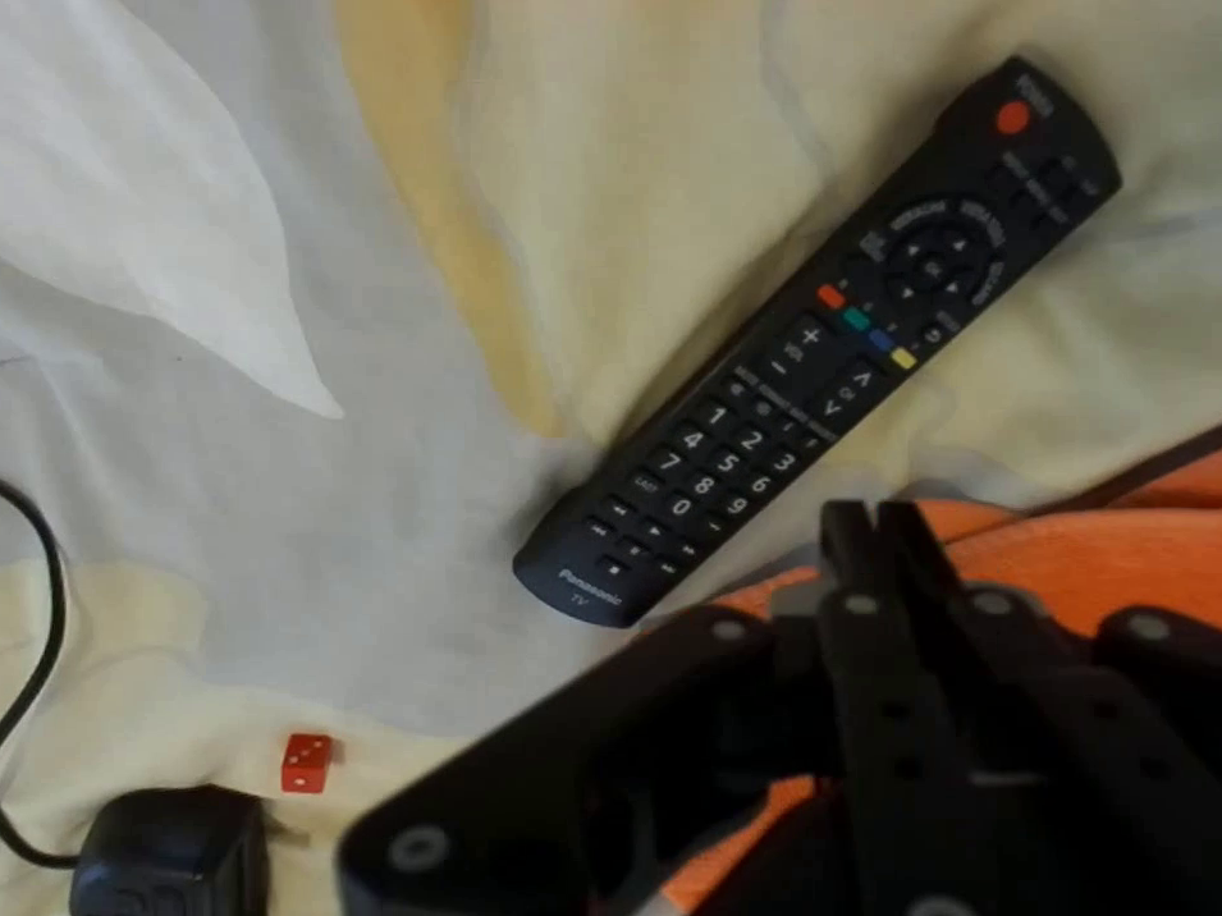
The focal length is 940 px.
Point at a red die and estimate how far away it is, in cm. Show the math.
Pixel: (305, 761)
Endpoints: (300, 794), (314, 733)
Apparent size = √((314 - 300)² + (794 - 733)²) = 63 px
Physical size ≈ 2.2 cm
Depth = focal length × physical size / apparent size = 940 × 2.2 / 63 = 32.8 cm
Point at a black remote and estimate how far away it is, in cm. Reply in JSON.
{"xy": [755, 397], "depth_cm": 27.5}
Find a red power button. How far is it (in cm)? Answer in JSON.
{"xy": [1012, 117], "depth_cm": 23.4}
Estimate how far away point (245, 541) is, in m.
0.32
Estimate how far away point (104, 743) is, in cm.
36.0
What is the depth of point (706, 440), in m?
0.28
